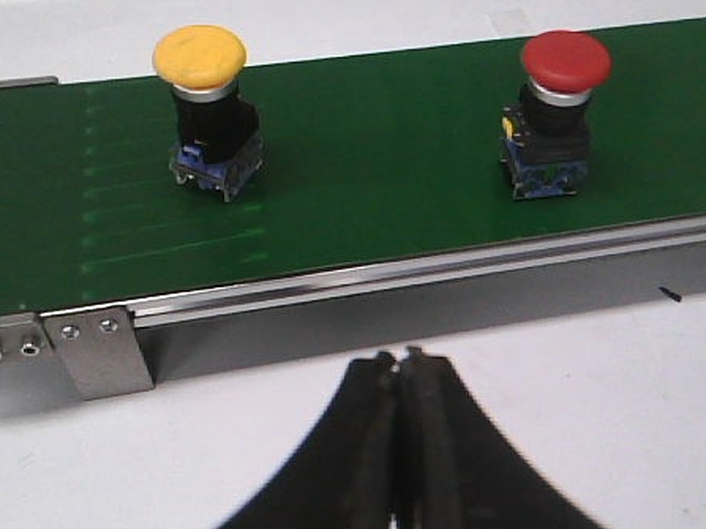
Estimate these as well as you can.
Would you mind estimating how wide the yellow button is? (Unit: centimeters)
3.6
Checking: how far is the green conveyor belt at (37,198) from the yellow button at (198,56)? (Unit: centimeters)
11.5
